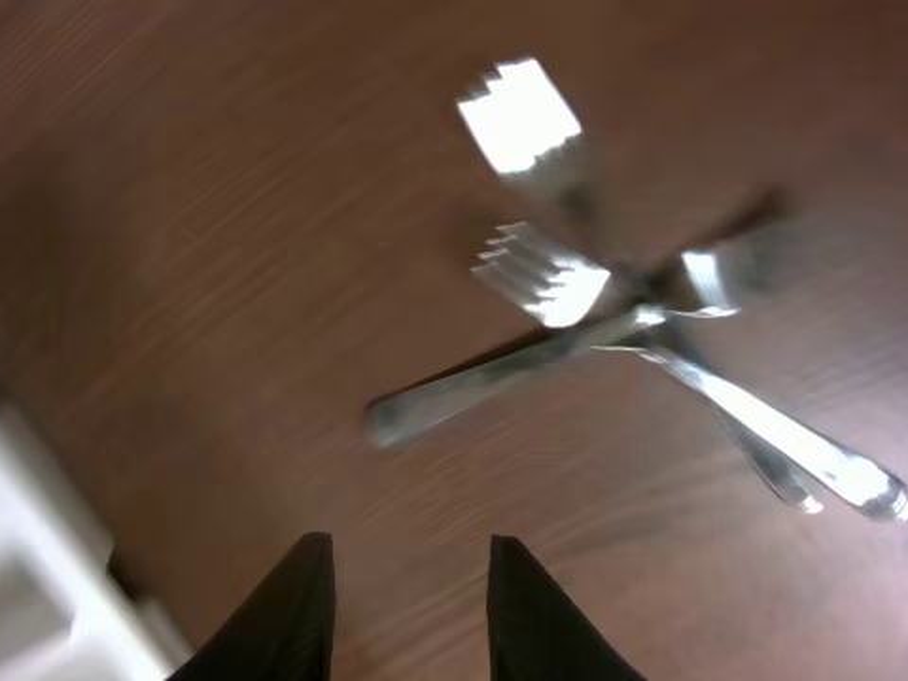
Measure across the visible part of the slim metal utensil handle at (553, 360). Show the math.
Actual size ≈ 12.3 cm
Opposite edges: (368, 430), (662, 319)
Size in the image = √((662 − 368)² + (430 − 319)²) = 314 px
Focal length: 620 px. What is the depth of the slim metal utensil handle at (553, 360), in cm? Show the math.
Depth = focal length × actual size / size in the image = 620 × 12.3 / 314 = 24.3 cm
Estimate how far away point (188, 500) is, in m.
0.263
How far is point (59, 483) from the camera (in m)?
0.266
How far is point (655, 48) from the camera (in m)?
0.219
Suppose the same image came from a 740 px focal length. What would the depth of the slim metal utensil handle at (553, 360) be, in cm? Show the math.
Depth = focal length × actual size / size in the image = 740 × 12.3 / 314 = 29.0 cm
